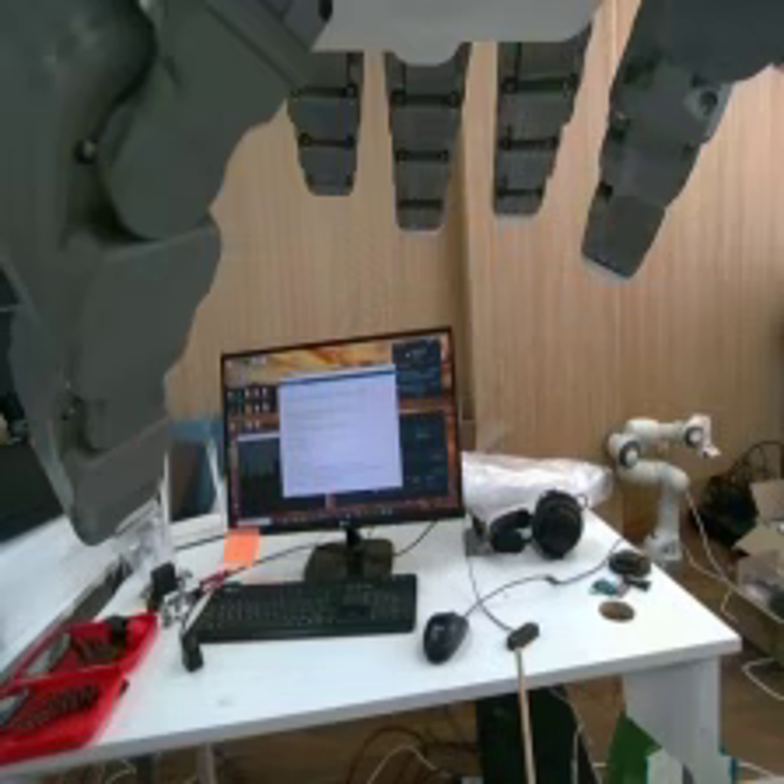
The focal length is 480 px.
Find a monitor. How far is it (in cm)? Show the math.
Location: (348, 435)
Endpoints: (228, 455), (455, 441)
Size in pixels = sqrt((455 - 228)^2 + (455 - 441)^2) = 227 px
Actual size: about 51.8 cm
Distance = focal length * actual size / size in pixels = 480 * 51.8 / 227 = 109.5 cm
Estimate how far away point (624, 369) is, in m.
2.638
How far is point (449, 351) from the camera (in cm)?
106.8
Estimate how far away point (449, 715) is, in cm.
173.1
